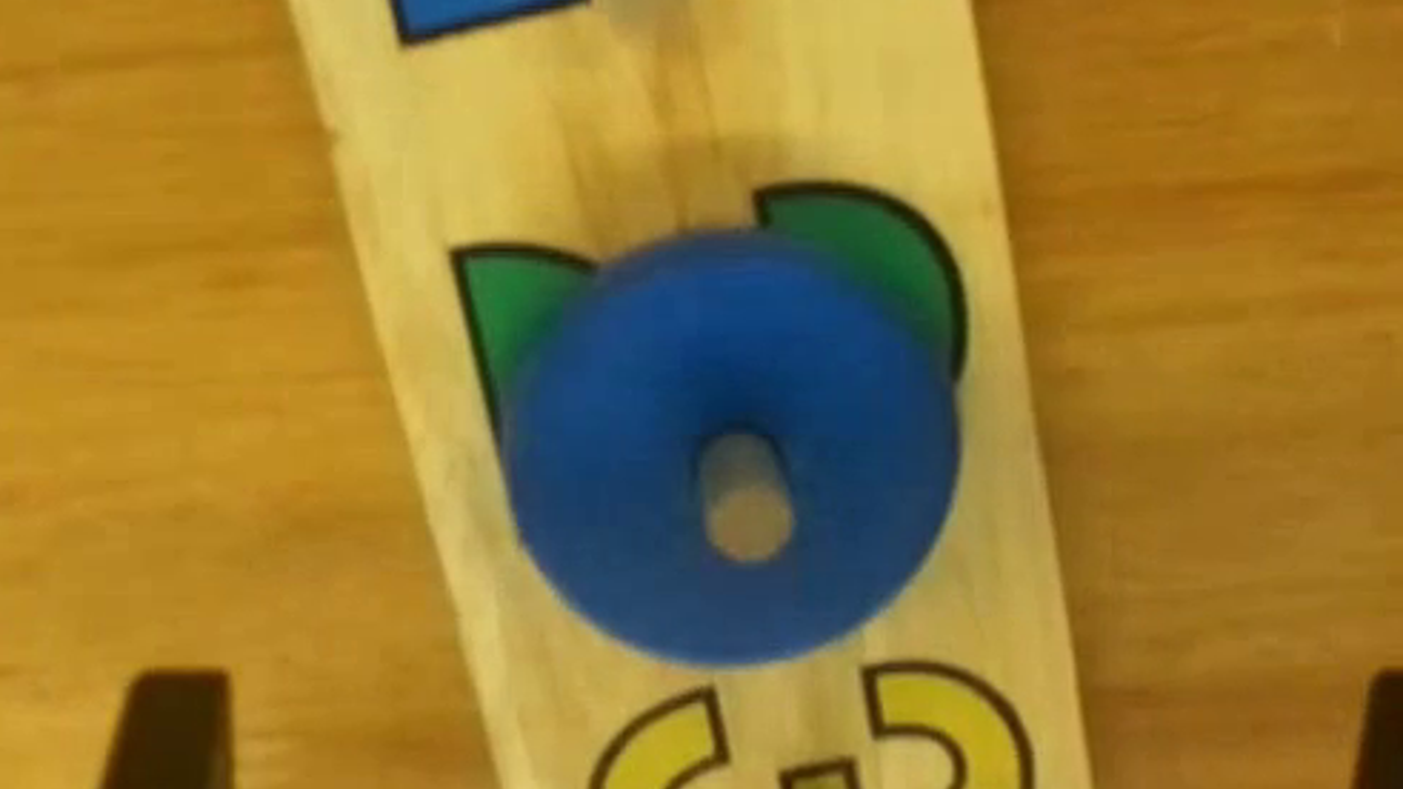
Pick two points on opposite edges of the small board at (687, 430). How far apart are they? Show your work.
Real span ≈ 5.5 cm
Edges: (419, 475), (1028, 374)
Apparent span = √((1028 - 419)² + (475 - 374)²) = 617 px
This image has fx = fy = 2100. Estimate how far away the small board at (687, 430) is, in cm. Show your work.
Distance from the camera = focal length × real span / apparent span = 2100 × 5.5 / 617 = 18.7 cm
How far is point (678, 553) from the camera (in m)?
0.183
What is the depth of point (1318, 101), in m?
0.181
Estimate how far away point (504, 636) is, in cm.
19.8
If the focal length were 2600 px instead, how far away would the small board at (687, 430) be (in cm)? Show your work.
Distance from the camera = focal length × real span / apparent span = 2600 × 5.5 / 617 = 23.2 cm
